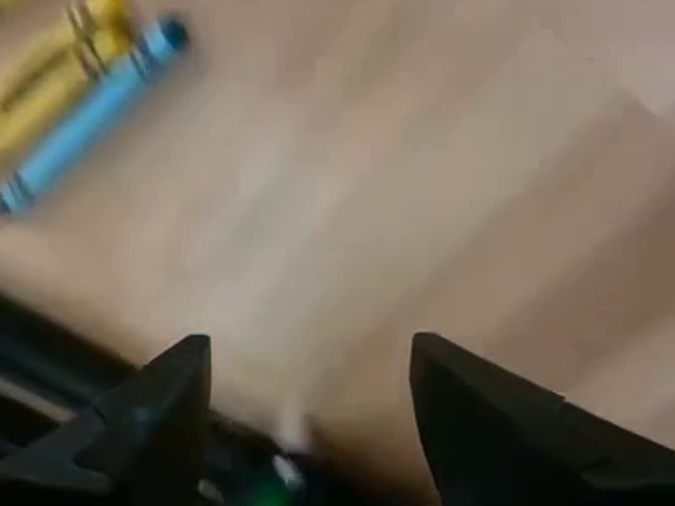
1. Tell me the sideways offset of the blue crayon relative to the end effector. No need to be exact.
left by 0.06 m
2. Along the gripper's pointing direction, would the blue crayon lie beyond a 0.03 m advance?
yes
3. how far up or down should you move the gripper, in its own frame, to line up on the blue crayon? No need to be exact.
up by 0.04 m
